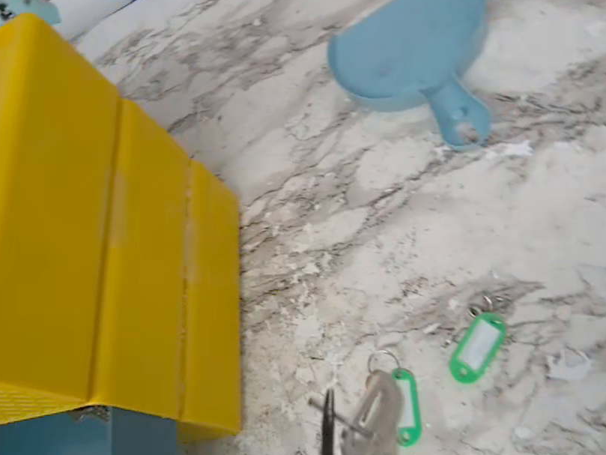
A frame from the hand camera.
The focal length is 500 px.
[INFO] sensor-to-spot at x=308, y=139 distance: 47.7 cm.
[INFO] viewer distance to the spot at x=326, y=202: 43.9 cm.
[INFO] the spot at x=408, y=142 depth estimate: 42.6 cm.
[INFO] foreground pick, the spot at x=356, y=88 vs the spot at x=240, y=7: The spot at x=356, y=88.
